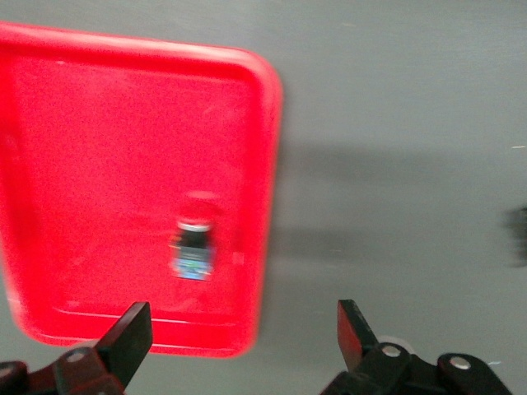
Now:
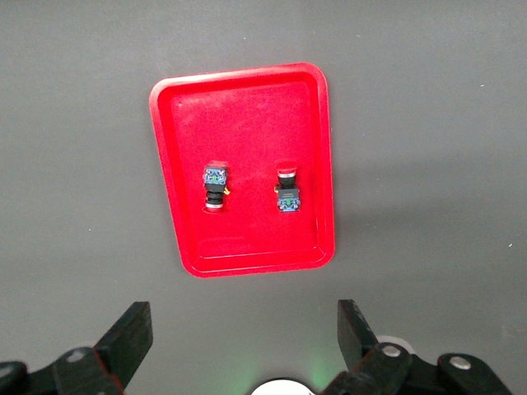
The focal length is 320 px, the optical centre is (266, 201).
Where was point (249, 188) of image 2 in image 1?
[140, 229]
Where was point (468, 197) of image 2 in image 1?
[457, 296]
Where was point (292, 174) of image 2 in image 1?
[204, 228]
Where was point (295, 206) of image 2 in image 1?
[202, 272]
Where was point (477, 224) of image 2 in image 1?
[459, 331]
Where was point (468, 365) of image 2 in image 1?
on the gripper
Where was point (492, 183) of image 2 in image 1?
[493, 282]
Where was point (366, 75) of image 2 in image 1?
[347, 92]
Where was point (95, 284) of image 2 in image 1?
out of view
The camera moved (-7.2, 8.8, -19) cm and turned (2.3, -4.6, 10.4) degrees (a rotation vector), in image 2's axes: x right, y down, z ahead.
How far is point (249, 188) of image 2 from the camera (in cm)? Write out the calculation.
Match in image 1: (140, 229)
Lens distortion: small
Without the rotation = (140, 229) rotated by (-2.3, 4.6, -10.4) degrees = (176, 261)
Disparity in x = 176 - 249 = -73 px
Pixels from centre = 176 - 266 = -90 px
Depth = (focal length · move right - pixels from centre · move ahead) / disparity = (320 · (-7.2) - (-90) · (-19)) / (-73) = (-2304 - 1710) / (-73) = -4014 / (-73) = 55.0 cm
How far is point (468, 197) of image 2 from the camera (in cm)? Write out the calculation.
Match in image 1: (457, 296)
Lens distortion: small
Without the rotation = (457, 296) rotated by (-2.3, 4.6, -10.4) degrees = (513, 275)
Disparity in y = 275 - 197 = 78 px
Pixels from centre = 275 - 201 = 74 px
Depth = (focal length · move down - pixels from centre · move ahead) / disparity = (320 · 8.8 - 74 · (-19)) / 78 = (2816 - (-1406)) / 78 = 4222 / 78 = 54.1 cm
